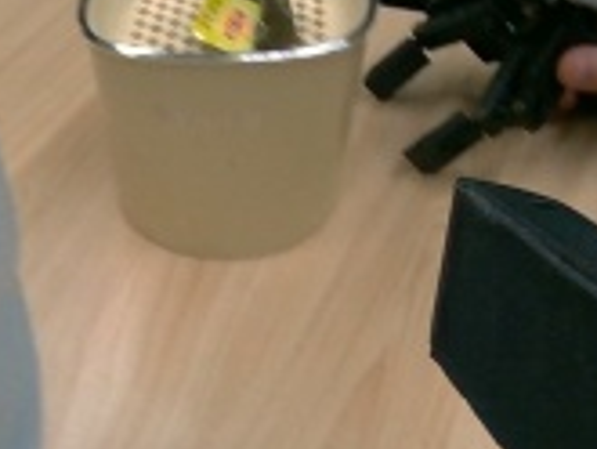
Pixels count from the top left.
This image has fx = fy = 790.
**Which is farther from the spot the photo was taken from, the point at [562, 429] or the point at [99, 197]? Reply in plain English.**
My answer is the point at [99, 197].

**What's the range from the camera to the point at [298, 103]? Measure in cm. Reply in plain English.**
37.6 centimetres or so.

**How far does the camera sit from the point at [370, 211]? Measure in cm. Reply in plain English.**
Close to 47.2 centimetres.

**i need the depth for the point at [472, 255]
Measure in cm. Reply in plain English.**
I'd estimate 10.5 centimetres.

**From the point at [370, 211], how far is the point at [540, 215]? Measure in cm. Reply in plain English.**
approx 37.1 centimetres

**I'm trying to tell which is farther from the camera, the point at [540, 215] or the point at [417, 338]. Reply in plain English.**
It would be the point at [417, 338].

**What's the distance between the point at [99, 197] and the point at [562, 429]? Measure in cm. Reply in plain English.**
I get 40.6 centimetres.

